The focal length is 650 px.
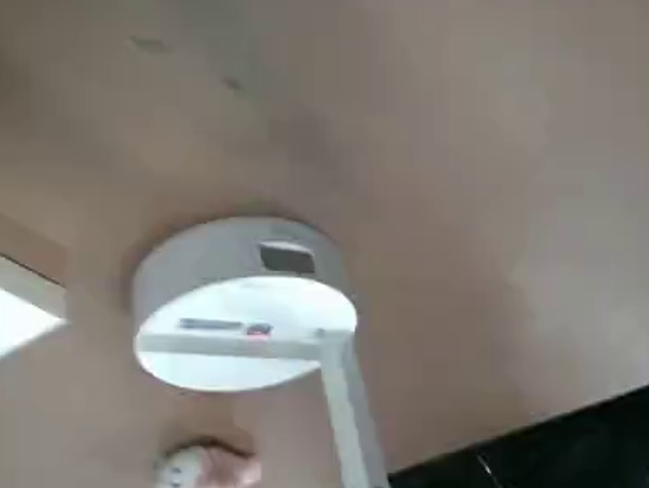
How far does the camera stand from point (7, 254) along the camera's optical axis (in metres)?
0.303

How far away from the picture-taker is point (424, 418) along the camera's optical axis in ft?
1.928

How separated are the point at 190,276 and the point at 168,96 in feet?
0.276

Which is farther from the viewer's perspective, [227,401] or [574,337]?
[574,337]

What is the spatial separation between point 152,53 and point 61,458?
383mm

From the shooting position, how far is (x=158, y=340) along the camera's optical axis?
32.3cm

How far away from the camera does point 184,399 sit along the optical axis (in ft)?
1.505

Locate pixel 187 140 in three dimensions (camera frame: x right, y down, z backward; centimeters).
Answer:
(-5.6, -4.2, -27.3)

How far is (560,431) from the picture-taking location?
84.5 cm

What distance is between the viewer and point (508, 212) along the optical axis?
14.13 inches

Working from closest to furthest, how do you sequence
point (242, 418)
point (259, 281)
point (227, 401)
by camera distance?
1. point (259, 281)
2. point (227, 401)
3. point (242, 418)

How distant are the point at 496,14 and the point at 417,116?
53 millimetres

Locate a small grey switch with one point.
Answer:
[286,256]

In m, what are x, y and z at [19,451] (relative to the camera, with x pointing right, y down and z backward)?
(-0.231, 0.157, -0.475)

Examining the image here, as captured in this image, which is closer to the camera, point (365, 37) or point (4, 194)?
point (365, 37)

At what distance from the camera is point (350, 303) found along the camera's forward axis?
33.1 centimetres

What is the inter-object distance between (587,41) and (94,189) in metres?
0.215

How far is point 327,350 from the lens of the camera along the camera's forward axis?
34.7cm
